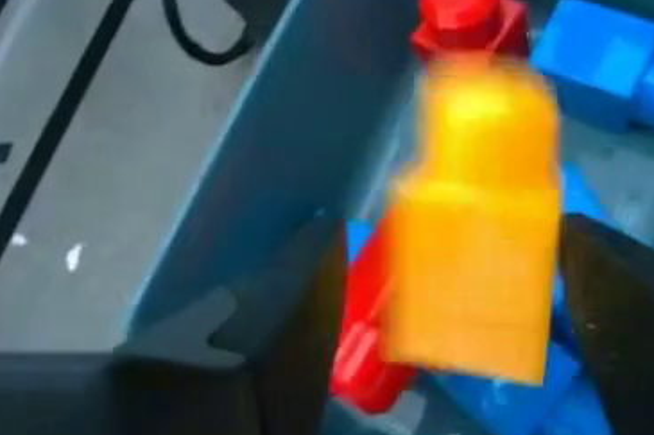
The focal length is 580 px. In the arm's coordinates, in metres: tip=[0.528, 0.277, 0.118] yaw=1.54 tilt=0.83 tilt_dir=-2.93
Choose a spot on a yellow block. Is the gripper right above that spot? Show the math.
Yellow block: pixel (475, 240)
Going straight down, the gripper lands at: (458, 246)
Error right in the picture ≈ 0.004 m
Error up in the picture ≈ -0.002 m
Picture right, in the arm's axes = (cos(yaw), sin(yaw)) = (cos(1.54), sin(1.54)) = (0.031, 1.000)
Picture up, in the arm's axes = (-sin(yaw), cos(yaw)) = (-1.000, 0.031)
Move = error right × picture right + error up × picture up = 0.004 × (0.031, 1.000) + (-0.002) × (-1.000, 0.031) = (0.002, 0.004) m
New position = tip + move = (0.528, 0.277) + (0.002, 0.004) = (0.530, 0.281) m
Length of the move = √(0.002² + 0.004²) = 0.004 m
Lined up (within 0.02 m)? 0.004 < 0.02, so yes
